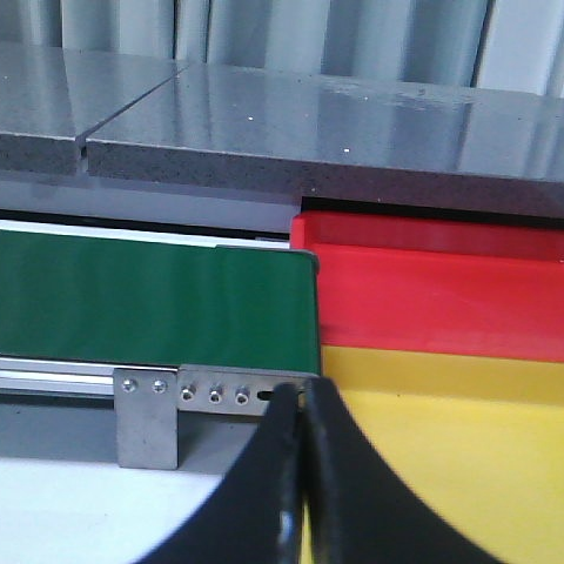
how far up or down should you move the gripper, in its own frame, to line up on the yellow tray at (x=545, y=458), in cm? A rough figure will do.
Go 17 centimeters down.
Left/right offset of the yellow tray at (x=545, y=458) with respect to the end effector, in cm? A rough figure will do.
That's 15 centimeters right.
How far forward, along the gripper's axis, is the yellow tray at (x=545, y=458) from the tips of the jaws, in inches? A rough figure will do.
Still 8 inches.
